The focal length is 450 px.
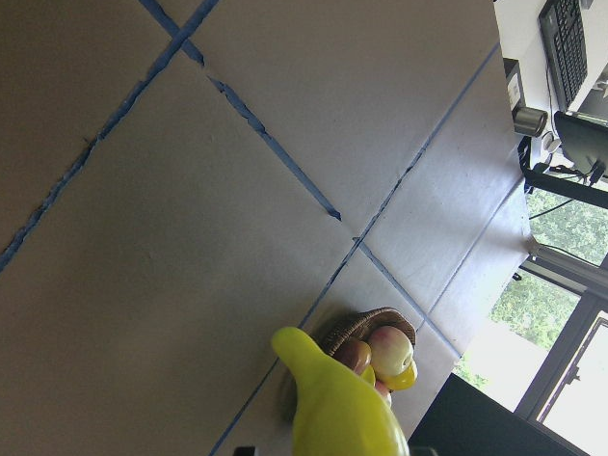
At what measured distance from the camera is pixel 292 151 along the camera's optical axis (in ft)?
1.63

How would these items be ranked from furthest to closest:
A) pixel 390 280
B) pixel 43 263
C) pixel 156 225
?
pixel 390 280
pixel 156 225
pixel 43 263

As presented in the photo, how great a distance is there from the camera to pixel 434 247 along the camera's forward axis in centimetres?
85.7

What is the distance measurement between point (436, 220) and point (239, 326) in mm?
438

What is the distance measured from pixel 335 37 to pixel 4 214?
1.150 ft

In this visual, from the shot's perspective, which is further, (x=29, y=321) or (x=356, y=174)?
(x=356, y=174)

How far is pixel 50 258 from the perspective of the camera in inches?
14.12

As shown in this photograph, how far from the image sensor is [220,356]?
0.55 metres

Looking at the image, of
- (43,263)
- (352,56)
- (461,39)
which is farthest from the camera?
(461,39)

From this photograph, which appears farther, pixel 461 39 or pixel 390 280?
pixel 390 280

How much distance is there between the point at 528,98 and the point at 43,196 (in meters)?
1.14

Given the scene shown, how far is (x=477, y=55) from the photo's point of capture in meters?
0.69

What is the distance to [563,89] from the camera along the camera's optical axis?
4.091 feet

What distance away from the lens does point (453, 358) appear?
1231mm

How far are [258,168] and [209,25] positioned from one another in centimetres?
14.8

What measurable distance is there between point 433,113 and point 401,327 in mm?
374

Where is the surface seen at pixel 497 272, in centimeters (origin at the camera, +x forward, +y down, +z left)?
(120.4, 11.9, -52.1)

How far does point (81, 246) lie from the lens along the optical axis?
14.65 inches

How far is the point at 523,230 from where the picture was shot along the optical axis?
1.21m

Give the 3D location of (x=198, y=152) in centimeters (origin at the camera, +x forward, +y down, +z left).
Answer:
(41.5, -7.0, 9.7)

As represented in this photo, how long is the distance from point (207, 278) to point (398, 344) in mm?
405

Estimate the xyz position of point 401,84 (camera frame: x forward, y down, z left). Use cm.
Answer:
(58.6, -18.7, -12.7)
